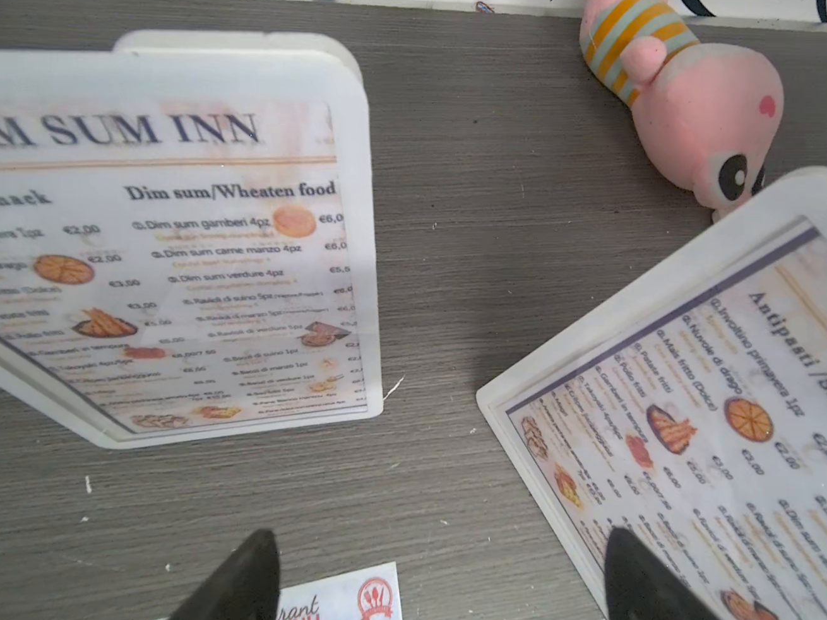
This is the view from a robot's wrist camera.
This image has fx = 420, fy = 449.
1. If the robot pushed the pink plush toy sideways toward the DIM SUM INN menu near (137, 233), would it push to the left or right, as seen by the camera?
left
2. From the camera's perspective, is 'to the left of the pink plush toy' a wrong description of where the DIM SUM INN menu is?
no
